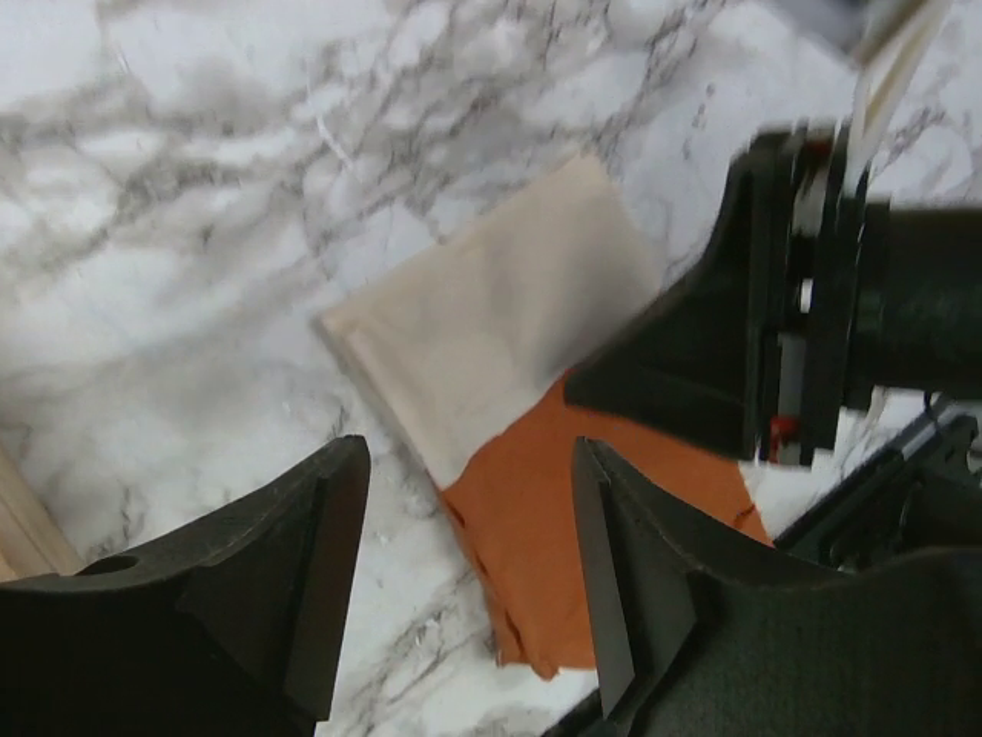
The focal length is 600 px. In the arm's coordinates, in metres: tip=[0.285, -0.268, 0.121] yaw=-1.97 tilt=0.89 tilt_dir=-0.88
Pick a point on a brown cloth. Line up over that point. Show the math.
Brown cloth: pixel (510, 505)
Where the gripper would land: (349, 397)
Error right in the picture ≈ 0.074 m
Error up in the picture ≈ -0.057 m
Picture right, in the arm's axes = (cos(yaw), sin(yaw)) = (cos(-1.97), sin(-1.97)) = (-0.389, -0.921)
Picture up, in the arm's axes = (-sin(yaw), cos(yaw)) = (0.921, -0.389)
Move = error right · picture right + error up · picture up = 0.074 · (-0.389, -0.921) + (-0.057) · (0.921, -0.389) = (-0.081, -0.046) m
Goal = tip + move = (0.285, -0.268) + (-0.081, -0.046) = (0.204, -0.314) m
Length of the move = √((-0.081)² + (-0.046)²) = 0.093 m
Lined up before moving (within 0.02 m)? 0.093 ≥ 0.02, so no
